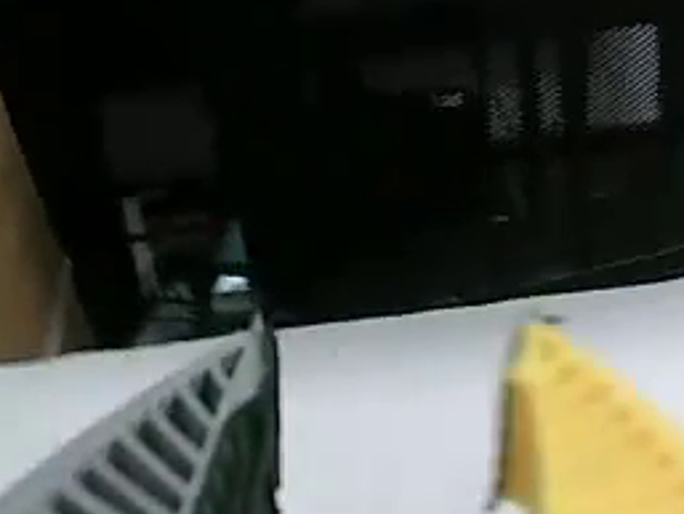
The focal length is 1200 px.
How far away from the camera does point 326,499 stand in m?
0.453

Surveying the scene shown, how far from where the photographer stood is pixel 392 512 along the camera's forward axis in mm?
444

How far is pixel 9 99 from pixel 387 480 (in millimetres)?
1092

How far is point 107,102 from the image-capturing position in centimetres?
148.4

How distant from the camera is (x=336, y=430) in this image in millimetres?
486

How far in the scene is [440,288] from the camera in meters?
0.736

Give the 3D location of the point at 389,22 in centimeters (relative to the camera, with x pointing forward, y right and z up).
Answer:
(61.3, 2.5, 12.1)

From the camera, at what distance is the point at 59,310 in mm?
1339

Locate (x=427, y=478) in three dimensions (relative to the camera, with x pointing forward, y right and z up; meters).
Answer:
(0.456, 0.031, -0.081)

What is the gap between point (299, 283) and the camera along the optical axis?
29.69 inches

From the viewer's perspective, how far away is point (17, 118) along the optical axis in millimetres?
1435

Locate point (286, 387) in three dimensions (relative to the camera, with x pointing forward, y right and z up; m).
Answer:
(0.514, -0.023, -0.054)

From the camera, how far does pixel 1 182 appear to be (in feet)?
4.113
